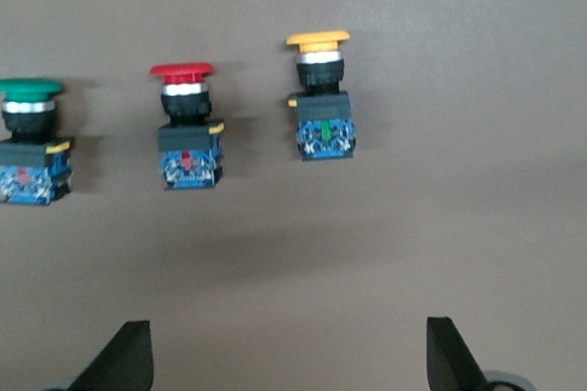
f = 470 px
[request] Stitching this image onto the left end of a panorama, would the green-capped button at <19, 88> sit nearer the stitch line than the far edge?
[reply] no
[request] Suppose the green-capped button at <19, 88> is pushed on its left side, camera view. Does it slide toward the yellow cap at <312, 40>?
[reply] yes
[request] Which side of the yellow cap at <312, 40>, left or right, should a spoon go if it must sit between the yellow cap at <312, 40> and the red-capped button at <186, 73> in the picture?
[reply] left
